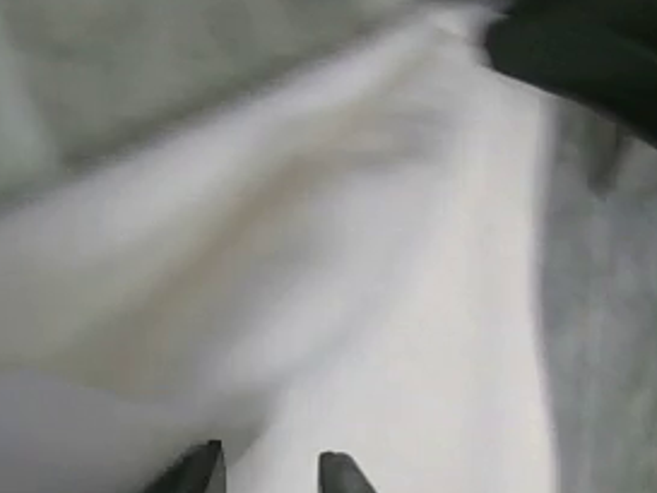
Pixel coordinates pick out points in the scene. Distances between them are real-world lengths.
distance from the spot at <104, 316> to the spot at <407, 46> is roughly 11.4 centimetres
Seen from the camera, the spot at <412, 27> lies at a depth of 24.1 centimetres.
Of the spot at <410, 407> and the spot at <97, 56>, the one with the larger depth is the spot at <410, 407>.
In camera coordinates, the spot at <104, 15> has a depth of 16.4 centimetres.
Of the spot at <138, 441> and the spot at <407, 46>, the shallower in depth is the spot at <138, 441>.
